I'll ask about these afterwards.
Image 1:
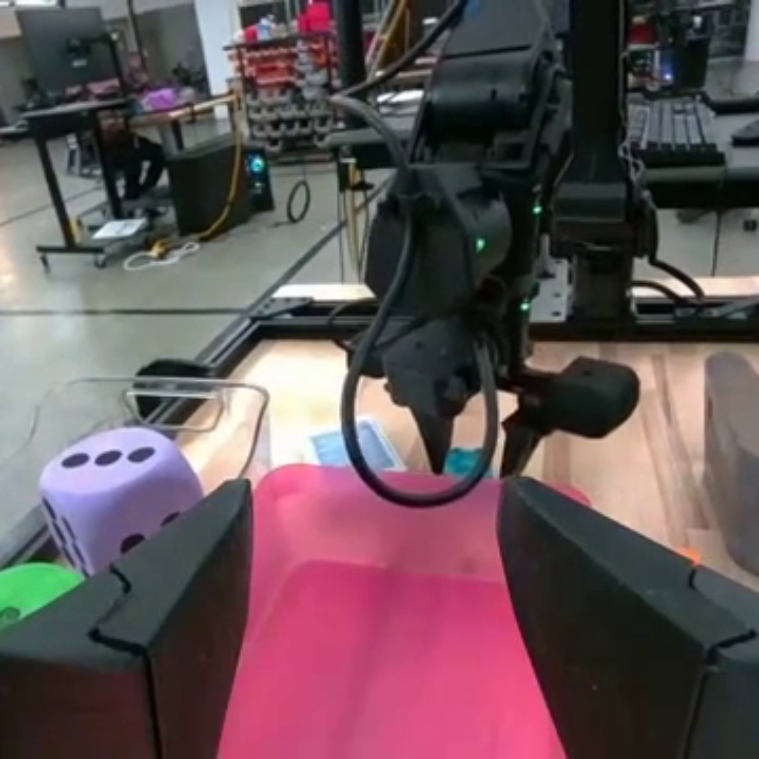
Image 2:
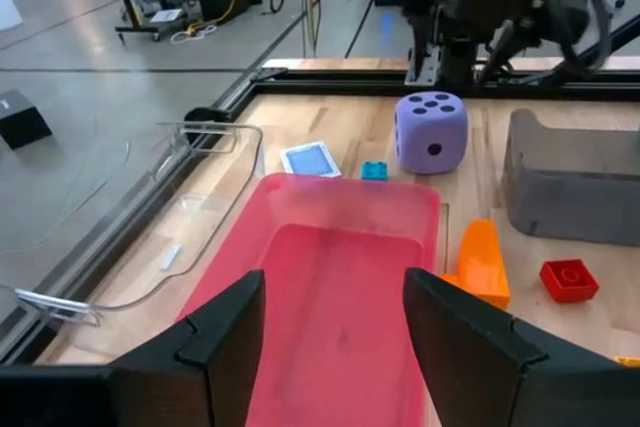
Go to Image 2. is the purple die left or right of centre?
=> right
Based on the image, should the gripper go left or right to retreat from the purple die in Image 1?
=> right
